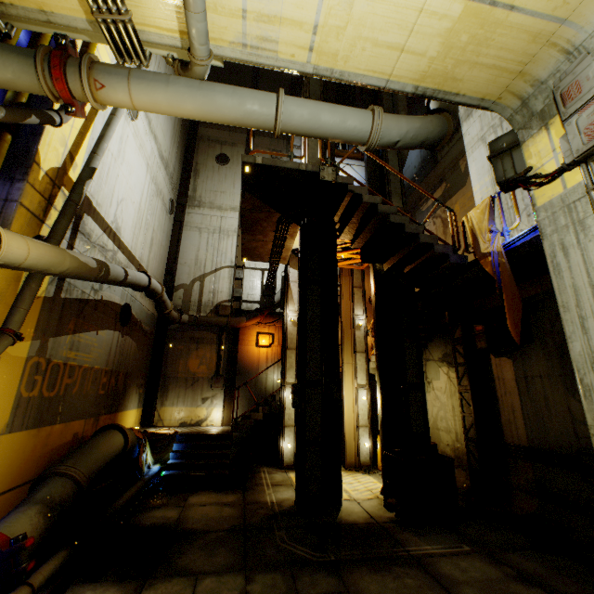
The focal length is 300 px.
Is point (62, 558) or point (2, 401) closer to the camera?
point (62, 558)

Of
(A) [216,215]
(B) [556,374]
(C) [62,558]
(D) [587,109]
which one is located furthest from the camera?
(A) [216,215]

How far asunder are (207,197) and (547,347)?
16219 mm

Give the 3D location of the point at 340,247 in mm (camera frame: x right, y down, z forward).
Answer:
(1777, -2044, 12227)

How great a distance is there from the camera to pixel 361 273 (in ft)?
46.3

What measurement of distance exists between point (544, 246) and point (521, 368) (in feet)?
17.9

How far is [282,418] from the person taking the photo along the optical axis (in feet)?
38.3

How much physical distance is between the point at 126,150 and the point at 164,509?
1045 cm

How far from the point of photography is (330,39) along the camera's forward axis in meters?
3.82

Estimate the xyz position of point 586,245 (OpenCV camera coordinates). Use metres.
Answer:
(3.45, -0.62, 3.55)

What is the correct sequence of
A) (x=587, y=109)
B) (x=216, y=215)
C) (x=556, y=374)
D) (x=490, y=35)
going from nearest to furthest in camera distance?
(x=587, y=109) → (x=490, y=35) → (x=556, y=374) → (x=216, y=215)

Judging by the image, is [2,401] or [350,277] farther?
[350,277]

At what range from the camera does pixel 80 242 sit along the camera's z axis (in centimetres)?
740

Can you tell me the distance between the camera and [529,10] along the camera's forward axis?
349 cm

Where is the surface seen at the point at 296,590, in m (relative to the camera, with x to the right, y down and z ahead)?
(-0.01, 4.37, 4.42)

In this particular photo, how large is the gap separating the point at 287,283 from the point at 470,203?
7.59 metres

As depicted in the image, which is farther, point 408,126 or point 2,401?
point 2,401

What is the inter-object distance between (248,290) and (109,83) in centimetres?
1196

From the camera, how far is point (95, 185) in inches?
311

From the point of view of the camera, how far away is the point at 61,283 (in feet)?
22.3

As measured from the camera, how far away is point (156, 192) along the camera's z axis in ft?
41.9

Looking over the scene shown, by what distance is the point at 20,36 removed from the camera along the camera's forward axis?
5.72 metres

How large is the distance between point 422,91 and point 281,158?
1526 centimetres
